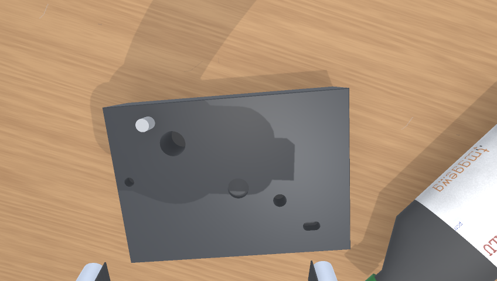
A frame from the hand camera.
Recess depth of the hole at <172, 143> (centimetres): 2.9
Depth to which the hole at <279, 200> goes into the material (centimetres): 1.4
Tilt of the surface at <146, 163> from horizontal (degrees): 0
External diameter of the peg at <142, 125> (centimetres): 0.9
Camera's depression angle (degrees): 78
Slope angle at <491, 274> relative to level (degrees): 16
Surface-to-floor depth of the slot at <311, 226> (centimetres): 0.7
